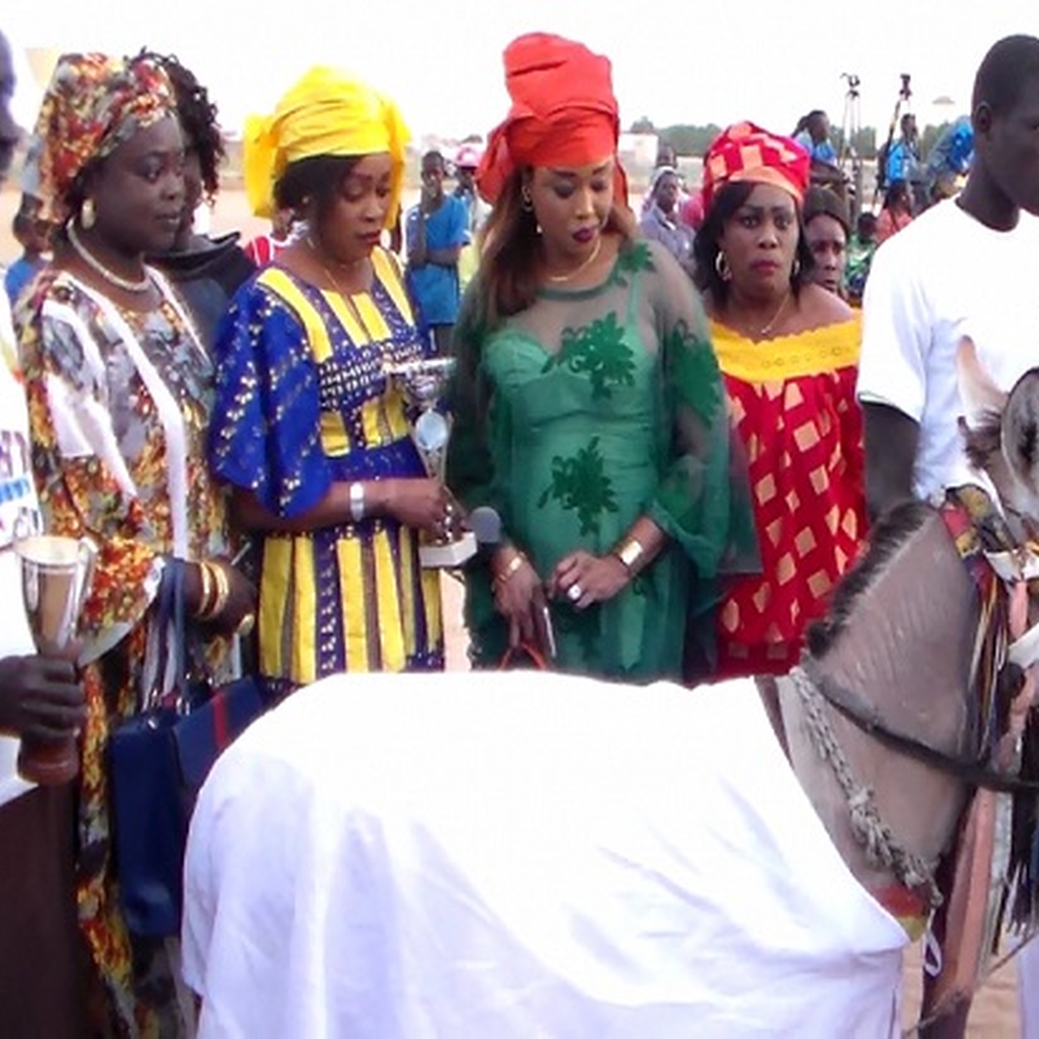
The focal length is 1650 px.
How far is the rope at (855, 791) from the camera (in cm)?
248.0
